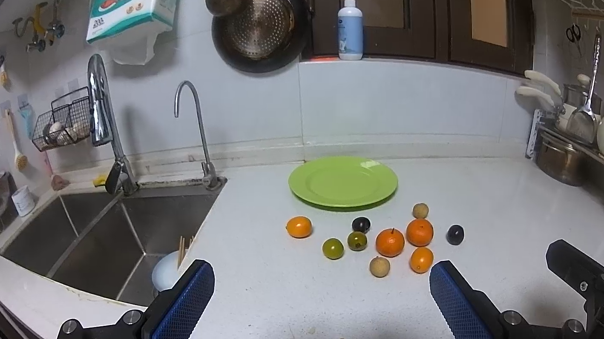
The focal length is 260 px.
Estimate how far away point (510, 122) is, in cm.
62.6
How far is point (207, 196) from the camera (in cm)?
55.3
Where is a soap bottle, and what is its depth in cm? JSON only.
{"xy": [349, 19], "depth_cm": 50.9}
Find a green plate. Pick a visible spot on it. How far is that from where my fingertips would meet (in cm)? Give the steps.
Where the fingertips would meet: pixel (321, 255), depth ≈ 13.1 cm
Green plate: pixel (333, 182), depth ≈ 54.3 cm
Forward = object depth − fingertip depth = 54.3 − 13.1 = 41.2 cm
Right of the fingertips ≈ 2.4 cm
Down from the fingertips ≈ -4.6 cm
Straight-line distance = √(forward² + right² + down²) = √(41.2² + 2.4² + (-4.6)²) = 41.5 cm
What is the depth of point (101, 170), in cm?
63.5
